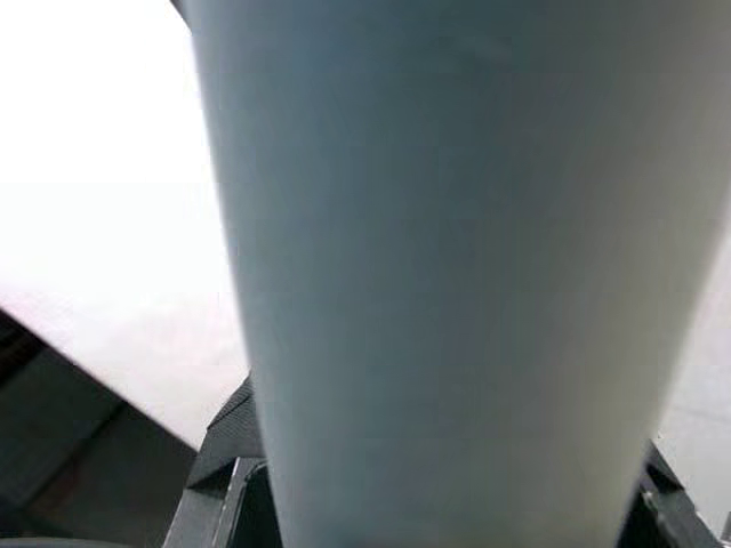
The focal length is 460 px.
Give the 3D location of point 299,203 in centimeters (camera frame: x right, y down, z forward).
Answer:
(-0.7, -0.7, 4.9)

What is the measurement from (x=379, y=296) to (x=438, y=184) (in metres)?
0.01

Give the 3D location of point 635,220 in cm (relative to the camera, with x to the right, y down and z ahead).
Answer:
(2.7, -0.5, 4.7)

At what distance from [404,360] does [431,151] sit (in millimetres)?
22

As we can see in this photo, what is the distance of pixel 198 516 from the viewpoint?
6.1 centimetres

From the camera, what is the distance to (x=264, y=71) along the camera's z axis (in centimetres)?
4.7

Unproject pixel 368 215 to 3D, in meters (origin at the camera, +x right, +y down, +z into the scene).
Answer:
(0.000, -0.005, 0.046)

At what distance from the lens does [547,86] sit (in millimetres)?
40

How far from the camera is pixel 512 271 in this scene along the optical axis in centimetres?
4.6

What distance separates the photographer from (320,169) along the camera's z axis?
0.05 meters

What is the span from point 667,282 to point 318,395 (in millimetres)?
43

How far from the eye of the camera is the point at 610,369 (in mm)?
53

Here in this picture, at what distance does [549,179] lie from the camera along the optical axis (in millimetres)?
43

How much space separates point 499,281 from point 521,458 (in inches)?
0.91

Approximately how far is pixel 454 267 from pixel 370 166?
0.01 m

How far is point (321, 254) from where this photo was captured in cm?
5.0

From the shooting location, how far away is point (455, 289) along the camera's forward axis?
0.153 ft
